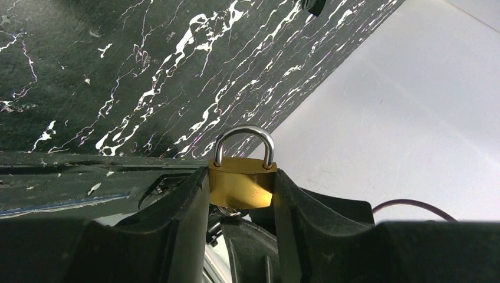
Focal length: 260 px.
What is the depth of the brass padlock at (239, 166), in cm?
14.7
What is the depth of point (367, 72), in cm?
72.2
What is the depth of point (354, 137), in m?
0.719
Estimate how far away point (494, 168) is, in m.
0.608
